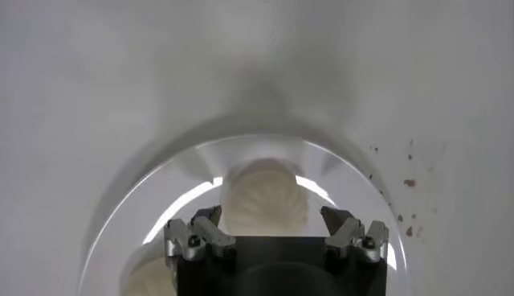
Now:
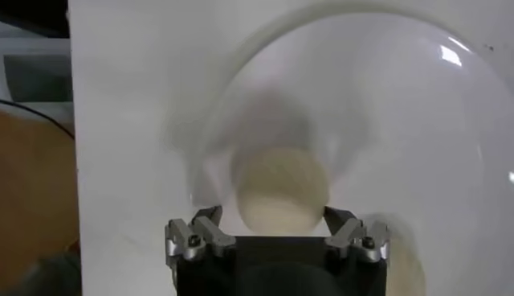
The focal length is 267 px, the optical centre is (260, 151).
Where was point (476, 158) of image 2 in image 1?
hidden
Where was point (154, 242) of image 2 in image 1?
out of view
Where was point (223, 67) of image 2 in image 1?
[120, 175]
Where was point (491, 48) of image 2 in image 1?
[374, 150]
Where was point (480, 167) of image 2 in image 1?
hidden
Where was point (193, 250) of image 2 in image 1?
on the gripper
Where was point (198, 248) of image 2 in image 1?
on the gripper
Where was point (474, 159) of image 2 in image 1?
hidden
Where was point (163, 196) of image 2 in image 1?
out of view
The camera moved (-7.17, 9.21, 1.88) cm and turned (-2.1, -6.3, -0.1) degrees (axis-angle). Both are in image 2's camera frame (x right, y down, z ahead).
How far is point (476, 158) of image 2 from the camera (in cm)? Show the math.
Match in image 1: hidden, so can't triangulate
Depth: about 27.0 cm
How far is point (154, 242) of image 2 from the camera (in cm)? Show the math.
Match in image 1: out of view, so can't triangulate
Depth: about 25.5 cm
